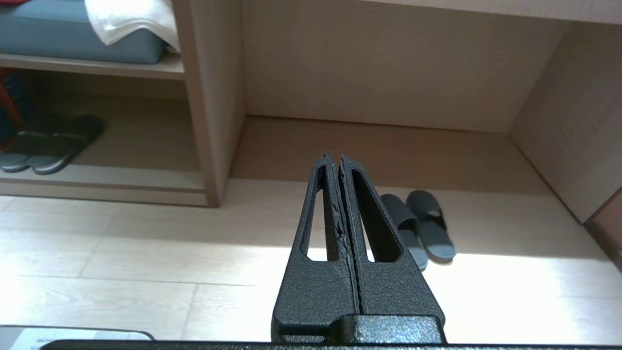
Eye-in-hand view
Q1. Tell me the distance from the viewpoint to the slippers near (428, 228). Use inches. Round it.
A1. Looks like 37 in.

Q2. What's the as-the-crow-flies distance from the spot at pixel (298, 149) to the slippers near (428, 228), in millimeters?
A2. It comes to 544 mm.

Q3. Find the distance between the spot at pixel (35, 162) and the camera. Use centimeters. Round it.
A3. It's 90 cm away.

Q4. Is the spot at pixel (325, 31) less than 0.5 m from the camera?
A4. no

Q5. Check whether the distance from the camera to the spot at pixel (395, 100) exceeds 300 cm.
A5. no

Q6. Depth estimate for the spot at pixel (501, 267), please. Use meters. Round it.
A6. That's 0.88 m.

